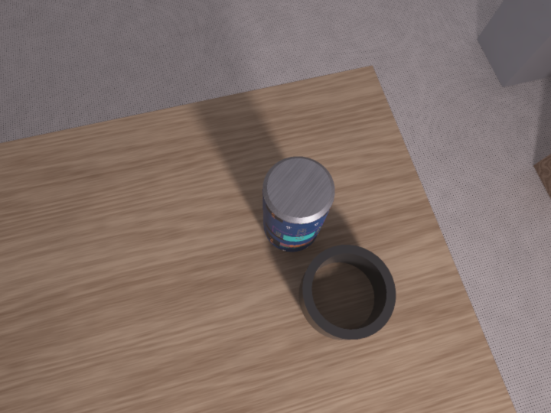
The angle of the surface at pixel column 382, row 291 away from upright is 0°.
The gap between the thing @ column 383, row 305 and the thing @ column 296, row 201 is 18 mm.
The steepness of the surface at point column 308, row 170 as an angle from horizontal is 0°.
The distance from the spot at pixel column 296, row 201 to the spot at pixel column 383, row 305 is 149 mm.
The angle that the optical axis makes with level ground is 71°.
